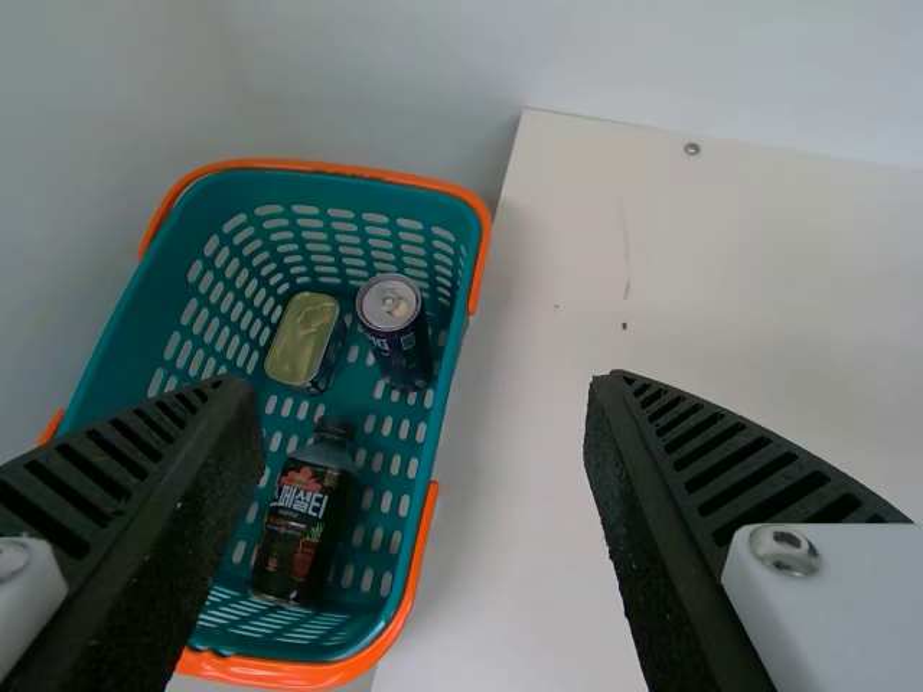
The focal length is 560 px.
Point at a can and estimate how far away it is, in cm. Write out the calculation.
Position in the image: (390, 302)
Opposite edges: (368, 338), (427, 326)
Span in the image = √((427 − 368)² + (338 − 326)²) = 60 px
Physical span ≈ 5.1 cm
Distance = focal length × physical span ÷ span in the image = 560 × 5.1 ÷ 60 = 47.6 cm
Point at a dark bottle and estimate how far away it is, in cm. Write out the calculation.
Position in the image: (309, 508)
Opposite edges: (279, 598), (338, 420)
Span in the image = √((338 − 279)² + (598 − 420)²) = 188 px
Physical span ≈ 15.7 cm
Distance = focal length × physical span ÷ span in the image = 560 × 15.7 ÷ 188 = 46.8 cm
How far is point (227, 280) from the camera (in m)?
0.528
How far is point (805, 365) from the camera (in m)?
0.447
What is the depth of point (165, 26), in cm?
50.3
